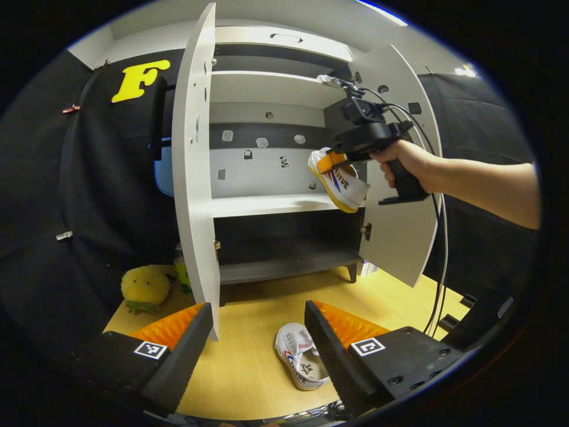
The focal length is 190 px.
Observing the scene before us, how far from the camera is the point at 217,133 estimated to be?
0.63 m

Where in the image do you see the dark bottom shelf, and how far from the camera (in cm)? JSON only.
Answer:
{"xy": [284, 267], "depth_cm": 50.8}

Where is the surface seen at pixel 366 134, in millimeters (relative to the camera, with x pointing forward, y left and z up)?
(240, -127, 131)

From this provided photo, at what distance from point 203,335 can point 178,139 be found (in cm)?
20.1

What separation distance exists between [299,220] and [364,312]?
1.562 ft

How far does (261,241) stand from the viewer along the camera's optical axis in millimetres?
695

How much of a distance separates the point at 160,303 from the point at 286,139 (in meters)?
0.81

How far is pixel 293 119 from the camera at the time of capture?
704 millimetres

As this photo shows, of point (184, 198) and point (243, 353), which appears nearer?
point (184, 198)

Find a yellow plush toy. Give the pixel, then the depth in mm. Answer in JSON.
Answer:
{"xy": [145, 287], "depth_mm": 385}

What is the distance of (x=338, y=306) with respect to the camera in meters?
0.49

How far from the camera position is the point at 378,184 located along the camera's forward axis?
0.50 meters

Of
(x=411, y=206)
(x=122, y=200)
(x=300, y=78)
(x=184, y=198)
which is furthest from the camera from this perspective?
(x=122, y=200)

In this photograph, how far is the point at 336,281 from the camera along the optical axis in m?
0.62

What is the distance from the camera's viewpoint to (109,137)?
1.622 ft

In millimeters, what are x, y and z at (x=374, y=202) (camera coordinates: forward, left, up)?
(521, -270, 37)

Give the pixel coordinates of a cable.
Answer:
(439, 284)

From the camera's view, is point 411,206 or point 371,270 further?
point 371,270

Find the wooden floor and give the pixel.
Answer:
(243, 367)

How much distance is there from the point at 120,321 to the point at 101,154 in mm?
772

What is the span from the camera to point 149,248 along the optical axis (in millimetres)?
695
